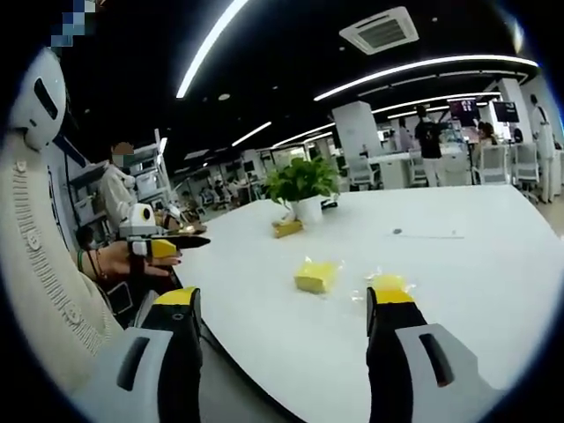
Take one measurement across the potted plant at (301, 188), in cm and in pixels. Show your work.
Real size: about 26.6 cm
Edges: (289, 204), (323, 160)
Size in pixels = sqrt((323 - 289)^2 + (204 - 160)^2) = 56 px
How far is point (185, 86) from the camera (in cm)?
193.4
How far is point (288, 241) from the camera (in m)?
0.778
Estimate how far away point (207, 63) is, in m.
1.956
